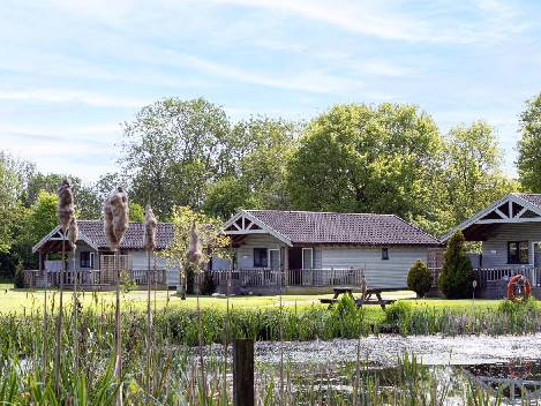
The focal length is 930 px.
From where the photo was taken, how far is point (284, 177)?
2903 inches

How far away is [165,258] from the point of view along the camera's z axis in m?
50.0

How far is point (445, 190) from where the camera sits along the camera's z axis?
64.4 meters

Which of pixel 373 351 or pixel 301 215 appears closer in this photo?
pixel 373 351

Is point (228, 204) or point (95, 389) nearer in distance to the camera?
point (95, 389)

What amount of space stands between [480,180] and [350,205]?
11.2 m

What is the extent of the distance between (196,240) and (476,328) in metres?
17.8

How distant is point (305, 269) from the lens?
45.9 metres

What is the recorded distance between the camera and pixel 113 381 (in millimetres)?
4375

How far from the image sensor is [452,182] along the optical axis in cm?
6567

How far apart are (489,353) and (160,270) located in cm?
3455

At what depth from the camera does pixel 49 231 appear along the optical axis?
6375cm

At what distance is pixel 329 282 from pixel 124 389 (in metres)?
40.4

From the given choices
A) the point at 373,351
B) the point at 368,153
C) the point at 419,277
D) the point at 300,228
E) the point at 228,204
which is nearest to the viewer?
the point at 373,351

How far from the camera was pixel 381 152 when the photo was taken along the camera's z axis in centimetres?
6266

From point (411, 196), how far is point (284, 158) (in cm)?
1767

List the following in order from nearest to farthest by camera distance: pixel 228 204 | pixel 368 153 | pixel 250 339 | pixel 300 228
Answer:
pixel 250 339
pixel 300 228
pixel 368 153
pixel 228 204

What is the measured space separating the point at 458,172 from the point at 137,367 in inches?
2454

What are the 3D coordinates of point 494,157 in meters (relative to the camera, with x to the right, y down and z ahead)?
(16.19, -3.31, 66.85)

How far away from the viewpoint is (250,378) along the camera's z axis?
442cm

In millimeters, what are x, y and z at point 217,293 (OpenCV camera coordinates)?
(-2379, 4075, 42079)

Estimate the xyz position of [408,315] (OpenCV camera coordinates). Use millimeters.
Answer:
(3166, 2573, 21146)
